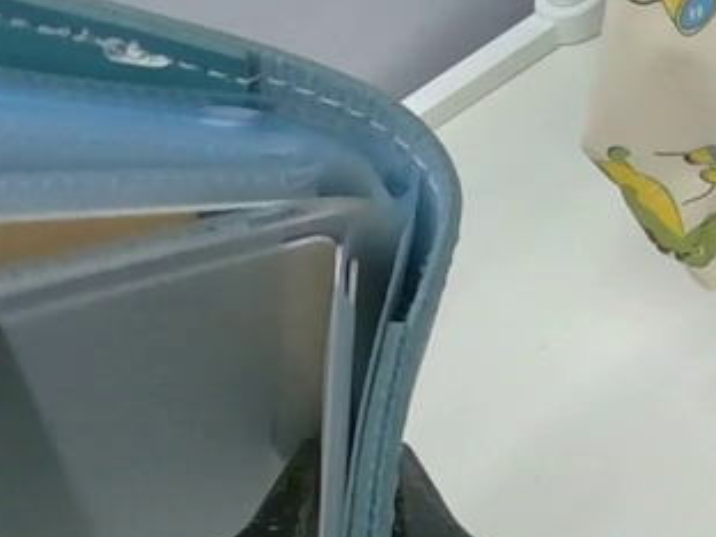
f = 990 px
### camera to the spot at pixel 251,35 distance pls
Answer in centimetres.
70.9 centimetres.

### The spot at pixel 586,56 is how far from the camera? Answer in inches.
30.4 inches.

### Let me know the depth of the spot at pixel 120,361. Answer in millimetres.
102 millimetres.

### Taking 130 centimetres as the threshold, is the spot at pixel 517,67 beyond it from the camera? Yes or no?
No.

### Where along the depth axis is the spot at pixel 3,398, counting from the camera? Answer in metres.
0.100 metres.

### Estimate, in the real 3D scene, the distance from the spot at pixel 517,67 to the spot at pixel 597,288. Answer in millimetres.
240 millimetres.

